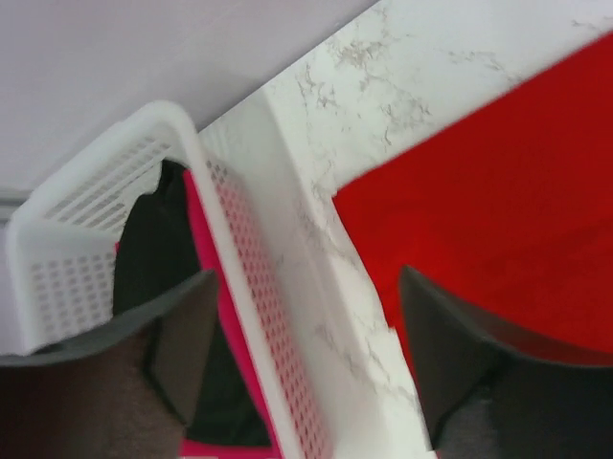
> Suppose the basket seen at column 62, row 234 gets nudged to the left in the picture; would it end up more centred?
No.
> If the photo were rotated a quarter turn clockwise, would the basket seen at column 62, row 234 end up nearer the top or bottom?
Top.
